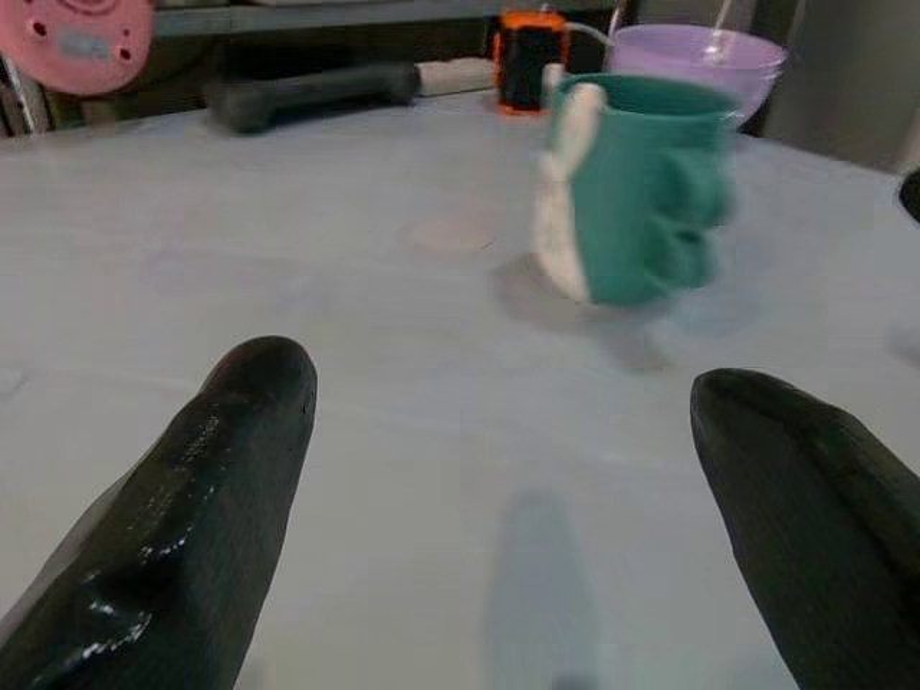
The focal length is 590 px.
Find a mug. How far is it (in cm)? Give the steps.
Position in the image: (647, 189)
Opposite edges: (538, 182), (730, 197)
Size in pixels = √((730 - 538)² + (197 - 182)²) = 193 px
True size ≈ 8.2 cm
Distance = focal length · true size / size in pixels = 590 · 8.2 / 193 = 25.1 cm
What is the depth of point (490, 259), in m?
0.324
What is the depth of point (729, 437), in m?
0.090
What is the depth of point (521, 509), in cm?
18.5
